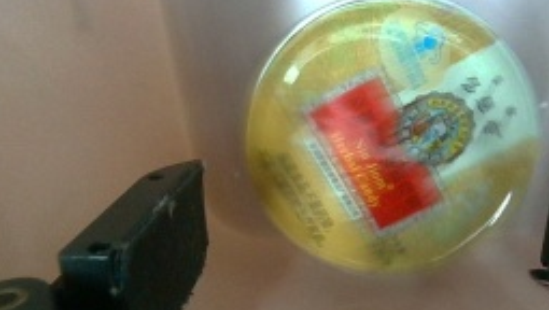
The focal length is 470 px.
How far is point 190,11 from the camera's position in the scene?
0.13 meters

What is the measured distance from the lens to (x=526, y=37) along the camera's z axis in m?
0.12

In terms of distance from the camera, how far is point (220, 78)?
14.0 cm

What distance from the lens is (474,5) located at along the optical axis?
0.383ft

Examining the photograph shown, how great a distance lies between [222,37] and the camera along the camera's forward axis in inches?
5.30

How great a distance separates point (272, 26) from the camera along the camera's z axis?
13.0cm

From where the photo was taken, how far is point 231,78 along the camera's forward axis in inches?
5.48

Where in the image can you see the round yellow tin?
[392,128]
